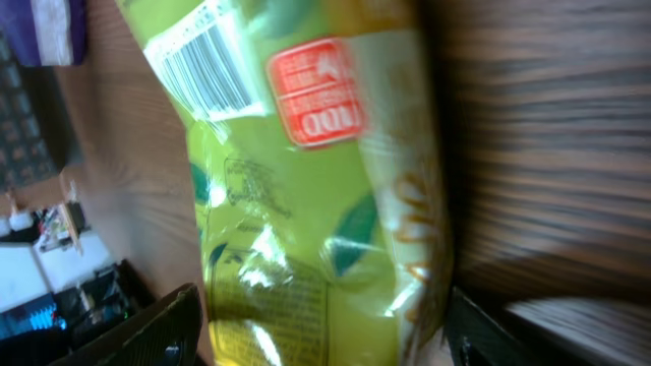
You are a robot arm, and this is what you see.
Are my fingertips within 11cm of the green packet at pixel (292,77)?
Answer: Yep
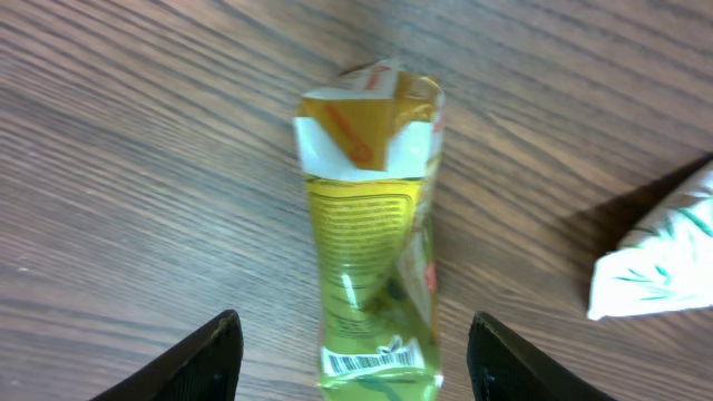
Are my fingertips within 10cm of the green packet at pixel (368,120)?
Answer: Yep
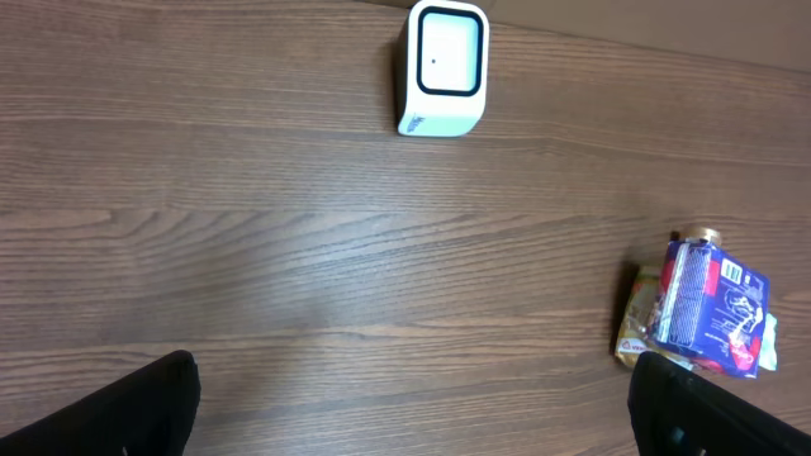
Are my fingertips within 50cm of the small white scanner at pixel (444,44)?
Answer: Yep
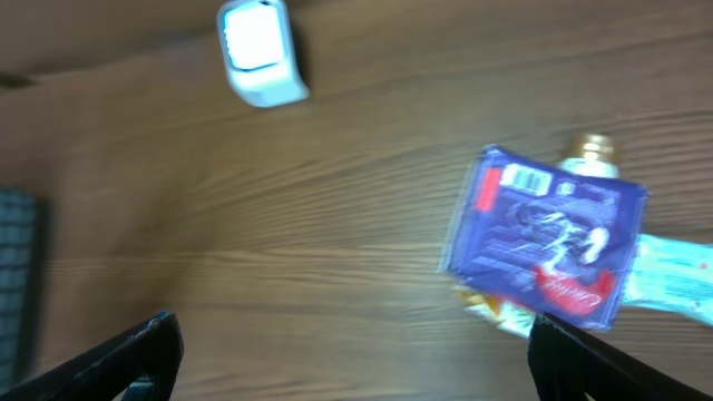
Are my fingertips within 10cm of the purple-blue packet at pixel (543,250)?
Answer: Nope
